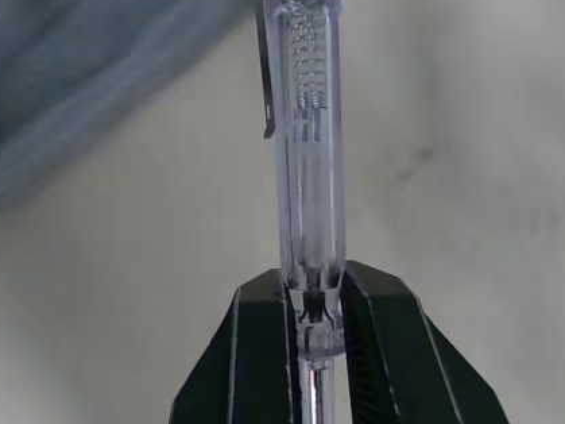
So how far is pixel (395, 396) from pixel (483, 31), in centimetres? 12.2
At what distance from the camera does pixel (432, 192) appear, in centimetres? 15.1
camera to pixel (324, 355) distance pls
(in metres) 0.088
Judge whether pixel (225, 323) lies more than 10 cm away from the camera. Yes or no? no
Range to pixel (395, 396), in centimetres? 6.0
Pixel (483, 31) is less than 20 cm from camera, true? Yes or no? yes
